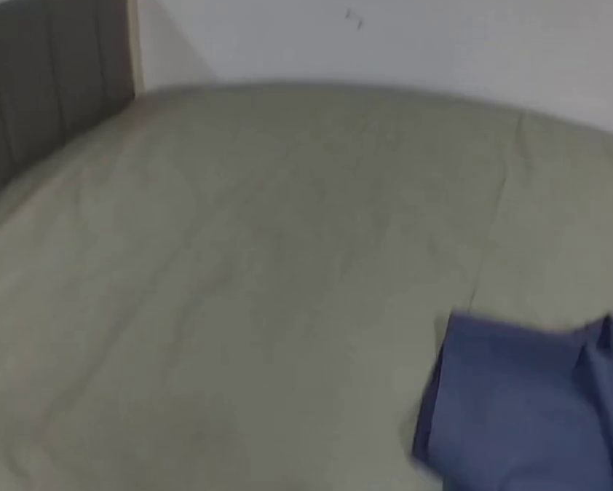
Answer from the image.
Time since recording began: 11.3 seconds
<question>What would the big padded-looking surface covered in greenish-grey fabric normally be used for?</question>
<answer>It looks like a bed, which is normally used for sleeping or resting.</answer>
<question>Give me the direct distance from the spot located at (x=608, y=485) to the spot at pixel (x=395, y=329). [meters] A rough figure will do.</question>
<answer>Around 0.18 metres, point to point.</answer>
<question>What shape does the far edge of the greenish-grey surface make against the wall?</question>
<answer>It makes a gentle curve that bows upward in the middle.</answer>
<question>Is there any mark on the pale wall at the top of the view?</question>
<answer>Yes, there is a small, dark squiggly mark on it.</answer>
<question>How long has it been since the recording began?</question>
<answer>11.3 seconds</answer>
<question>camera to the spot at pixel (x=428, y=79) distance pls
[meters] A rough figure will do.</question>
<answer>I'd say 0.99 metres.</answer>
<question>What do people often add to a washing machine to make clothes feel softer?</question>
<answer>Fabric softener</answer>
